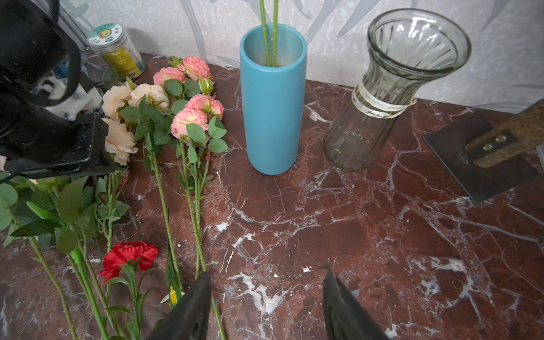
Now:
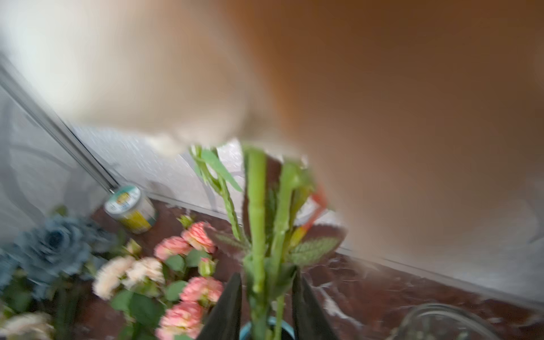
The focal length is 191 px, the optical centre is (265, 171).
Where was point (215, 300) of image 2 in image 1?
[217, 113]
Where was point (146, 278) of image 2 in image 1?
[150, 98]
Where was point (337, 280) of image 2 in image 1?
[321, 100]
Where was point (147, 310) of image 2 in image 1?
[158, 117]
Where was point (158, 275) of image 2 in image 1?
[161, 96]
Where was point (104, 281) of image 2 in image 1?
[110, 101]
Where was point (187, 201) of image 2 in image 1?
[174, 52]
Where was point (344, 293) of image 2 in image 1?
[325, 107]
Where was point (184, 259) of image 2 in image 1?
[182, 86]
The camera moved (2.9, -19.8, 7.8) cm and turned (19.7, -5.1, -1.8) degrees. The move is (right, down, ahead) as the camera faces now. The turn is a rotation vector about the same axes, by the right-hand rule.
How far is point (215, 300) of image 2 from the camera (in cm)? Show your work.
In image 1: (217, 113)
Lens distortion: small, but non-square pixels can throw off triangulation
Estimated depth ≈ 34.7 cm
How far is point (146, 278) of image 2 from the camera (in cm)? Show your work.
In image 1: (150, 98)
Lens distortion: small, but non-square pixels can throw off triangulation
Estimated depth ≈ 36.9 cm
